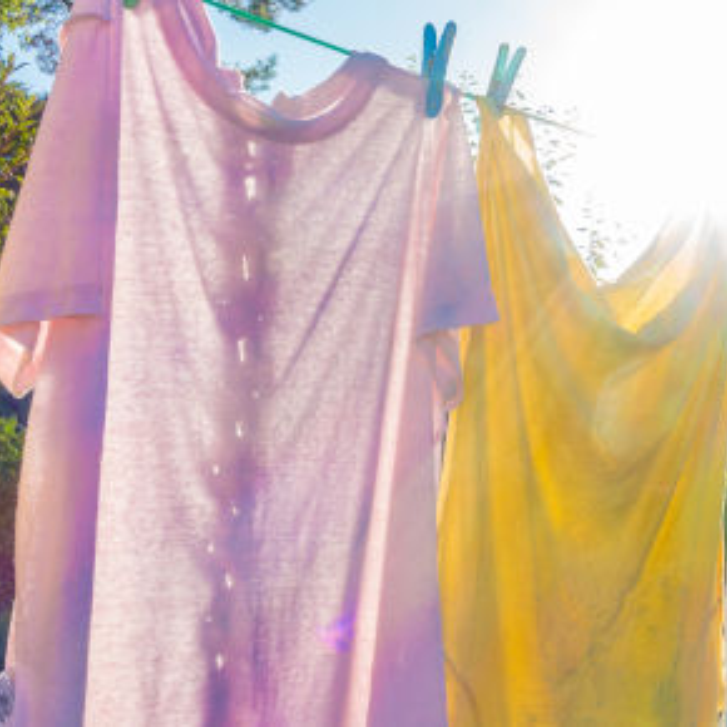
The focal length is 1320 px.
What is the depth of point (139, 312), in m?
1.162
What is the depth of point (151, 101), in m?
1.199
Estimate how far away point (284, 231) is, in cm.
124.7
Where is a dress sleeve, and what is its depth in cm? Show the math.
Pixel: (457, 239)
Endpoints: (455, 94), (457, 327)
Apparent size = √((457 − 455)² + (327 − 94)²) = 233 px
Actual size ≈ 22.6 cm
Depth = focal length × actual size / apparent size = 1320 × 22.6 / 233 = 128.0 cm
